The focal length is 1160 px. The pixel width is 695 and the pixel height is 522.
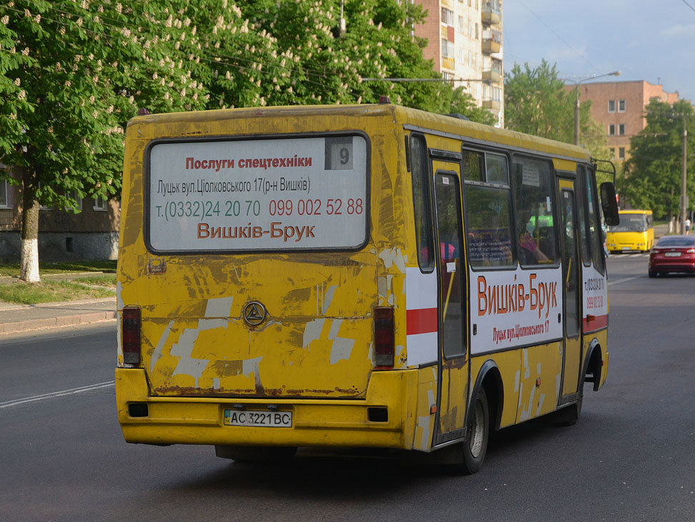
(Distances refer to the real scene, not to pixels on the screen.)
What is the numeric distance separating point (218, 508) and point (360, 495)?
949 mm

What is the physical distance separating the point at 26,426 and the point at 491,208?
453cm

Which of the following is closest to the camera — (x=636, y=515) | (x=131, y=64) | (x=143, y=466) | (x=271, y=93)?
(x=636, y=515)

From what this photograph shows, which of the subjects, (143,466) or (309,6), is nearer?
(143,466)

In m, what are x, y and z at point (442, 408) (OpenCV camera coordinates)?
(0.60, 0.93, 7.27)

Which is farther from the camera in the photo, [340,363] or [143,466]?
[143,466]

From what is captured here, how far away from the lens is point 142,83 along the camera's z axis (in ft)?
92.6

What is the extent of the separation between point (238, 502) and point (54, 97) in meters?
19.4

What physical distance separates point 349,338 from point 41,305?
20.0m

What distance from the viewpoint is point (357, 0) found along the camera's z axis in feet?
152

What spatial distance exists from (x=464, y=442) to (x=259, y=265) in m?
1.88

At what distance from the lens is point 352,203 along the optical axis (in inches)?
276

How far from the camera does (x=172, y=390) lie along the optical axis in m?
7.17

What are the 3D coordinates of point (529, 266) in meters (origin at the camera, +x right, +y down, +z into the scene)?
(1.42, 0.04, 8.98)

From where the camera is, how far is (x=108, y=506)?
692cm

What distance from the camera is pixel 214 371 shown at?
712 centimetres

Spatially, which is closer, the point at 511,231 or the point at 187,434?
the point at 187,434

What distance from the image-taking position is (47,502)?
23.1 feet

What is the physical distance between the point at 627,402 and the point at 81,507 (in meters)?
6.47

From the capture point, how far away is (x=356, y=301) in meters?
6.88

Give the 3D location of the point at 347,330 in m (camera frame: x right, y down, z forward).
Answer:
(0.00, 0.41, 6.89)

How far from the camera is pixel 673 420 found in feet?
34.0

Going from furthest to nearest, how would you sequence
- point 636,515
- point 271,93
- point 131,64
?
1. point 271,93
2. point 131,64
3. point 636,515
